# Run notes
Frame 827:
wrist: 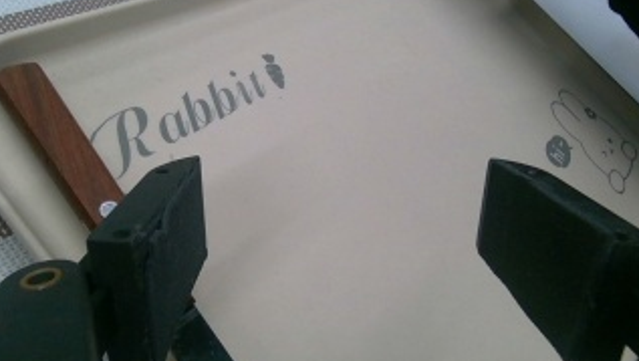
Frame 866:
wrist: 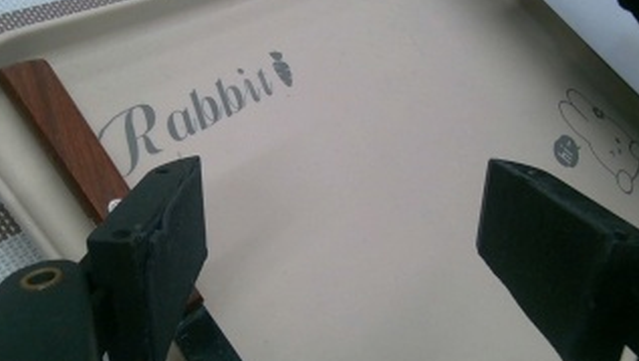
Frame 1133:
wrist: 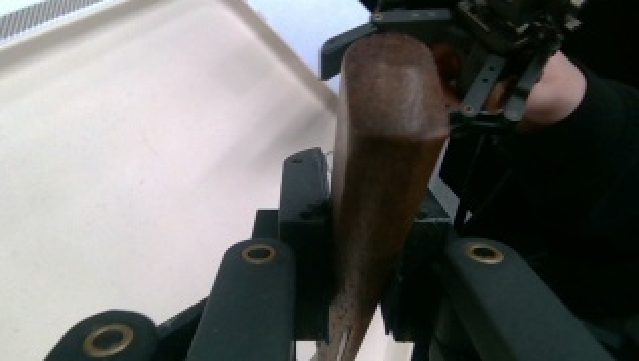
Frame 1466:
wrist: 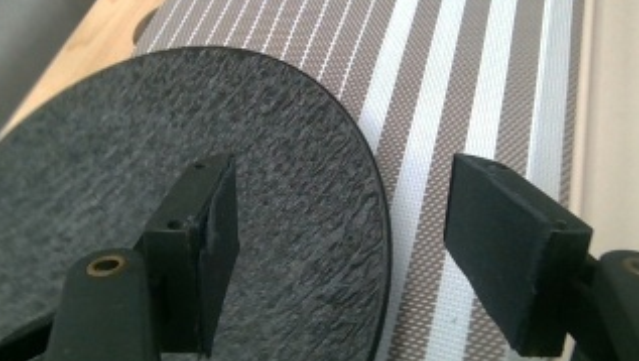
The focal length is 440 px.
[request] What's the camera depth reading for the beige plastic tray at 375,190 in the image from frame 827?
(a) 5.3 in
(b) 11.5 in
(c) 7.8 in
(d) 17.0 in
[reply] (c)
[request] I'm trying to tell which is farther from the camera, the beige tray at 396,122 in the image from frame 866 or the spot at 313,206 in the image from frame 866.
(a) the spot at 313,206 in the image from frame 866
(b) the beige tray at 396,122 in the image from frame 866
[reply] (b)
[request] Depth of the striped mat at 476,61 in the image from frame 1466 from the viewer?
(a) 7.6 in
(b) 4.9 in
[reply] (a)
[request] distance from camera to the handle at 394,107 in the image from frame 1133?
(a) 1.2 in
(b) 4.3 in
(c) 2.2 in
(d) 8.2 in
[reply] (c)
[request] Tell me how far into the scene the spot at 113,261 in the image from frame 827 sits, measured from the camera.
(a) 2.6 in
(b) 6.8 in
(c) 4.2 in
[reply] (a)
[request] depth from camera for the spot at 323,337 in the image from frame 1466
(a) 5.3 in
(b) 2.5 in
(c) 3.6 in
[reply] (a)
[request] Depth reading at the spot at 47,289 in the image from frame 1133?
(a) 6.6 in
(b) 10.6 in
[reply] (a)
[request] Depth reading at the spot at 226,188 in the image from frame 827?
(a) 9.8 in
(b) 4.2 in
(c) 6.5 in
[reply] (c)
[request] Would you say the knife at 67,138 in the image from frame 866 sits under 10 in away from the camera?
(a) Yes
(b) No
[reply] (a)
